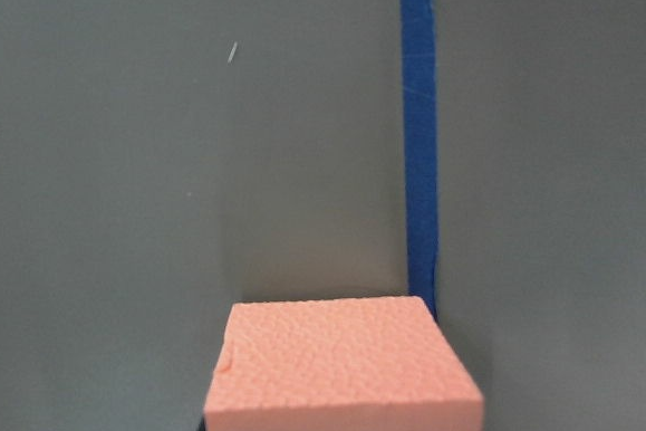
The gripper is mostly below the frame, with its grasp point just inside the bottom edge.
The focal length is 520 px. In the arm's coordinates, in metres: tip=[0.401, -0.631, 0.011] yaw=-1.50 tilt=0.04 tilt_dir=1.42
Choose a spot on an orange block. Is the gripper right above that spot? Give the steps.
Orange block: at (339, 398)
Going straight down, the gripper lands at: (328, 398)
Error right in the image: about 0.002 m
Error up in the image: about 0.027 m
Image right, in the arm's axes = (cos(yaw), sin(yaw)) = (cos(-1.50), sin(-1.50)) = (0.071, -0.997)
Image up, in the arm's axes = (-sin(yaw), cos(yaw)) = (0.997, 0.071)
Move = error right * image right + error up * image up = 0.002 * (0.071, -0.997) + 0.027 * (0.997, 0.071) = (0.027, 0.000) m
Goal = tip + move = (0.401, -0.631) + (0.027, 0.000) = (0.428, -0.631) m
Length of the move = sqrt(0.027^2 + 0.000^2) = 0.027 m
Lined up (within 0.02 m)? 0.027 >= 0.02, so no
